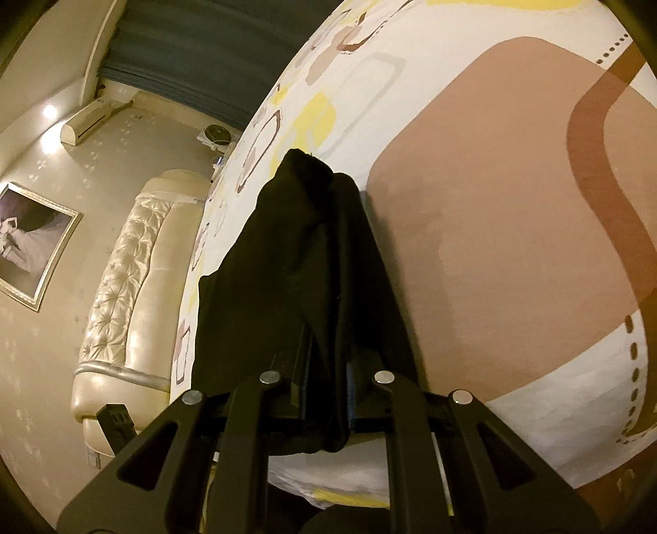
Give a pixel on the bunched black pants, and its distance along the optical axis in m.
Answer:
(304, 263), 0.143 m

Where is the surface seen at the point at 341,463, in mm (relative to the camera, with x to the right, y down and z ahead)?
(8, 127, 126)

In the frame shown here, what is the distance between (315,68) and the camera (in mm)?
527

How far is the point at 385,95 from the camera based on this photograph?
8.38 inches

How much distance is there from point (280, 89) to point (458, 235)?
111.6 centimetres

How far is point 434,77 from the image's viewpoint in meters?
0.16

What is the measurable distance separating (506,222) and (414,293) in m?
0.06

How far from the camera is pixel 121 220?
5.053 ft

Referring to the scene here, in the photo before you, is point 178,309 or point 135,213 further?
point 135,213

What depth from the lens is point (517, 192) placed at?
9.3 centimetres

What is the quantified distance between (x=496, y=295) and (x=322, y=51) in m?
0.84

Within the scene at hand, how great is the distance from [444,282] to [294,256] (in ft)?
0.28

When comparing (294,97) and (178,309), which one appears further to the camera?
(178,309)

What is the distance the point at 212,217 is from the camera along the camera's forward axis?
114.5cm

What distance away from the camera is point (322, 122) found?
0.33 m

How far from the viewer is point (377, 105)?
220mm

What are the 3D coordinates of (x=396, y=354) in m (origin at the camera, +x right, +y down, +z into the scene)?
(0.032, 0.041, 0.112)

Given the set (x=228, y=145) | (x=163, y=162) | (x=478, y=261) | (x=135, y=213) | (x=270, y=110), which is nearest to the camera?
(x=478, y=261)
